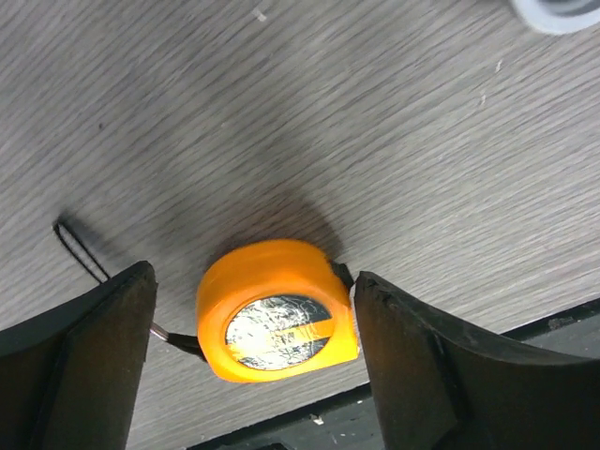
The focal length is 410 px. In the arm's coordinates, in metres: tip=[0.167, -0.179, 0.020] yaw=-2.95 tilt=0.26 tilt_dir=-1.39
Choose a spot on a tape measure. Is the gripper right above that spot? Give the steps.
Tape measure: pixel (275, 314)
Spot straight below the gripper: (253, 275)
Offset right in the image ≈ 0.007 m
Offset up in the image ≈ -0.003 m
Image right, in the arm's axes = (cos(yaw), sin(yaw)) = (cos(-2.95), sin(-2.95)) = (-0.982, -0.190)
Image up, in the arm's axes = (-sin(yaw), cos(yaw)) = (0.190, -0.982)
Move = offset right × image right + offset up × image up = 0.007 × (-0.982, -0.190) + (-0.003) × (0.190, -0.982) = (-0.007, 0.002) m
New position = tip + move = (0.167, -0.179) + (-0.007, 0.002) = (0.160, -0.177) m
Length of the move = √((-0.007)² + 0.002²) = 0.007 m
Lined up (within 0.02 m)? 0.007 < 0.02, so yes
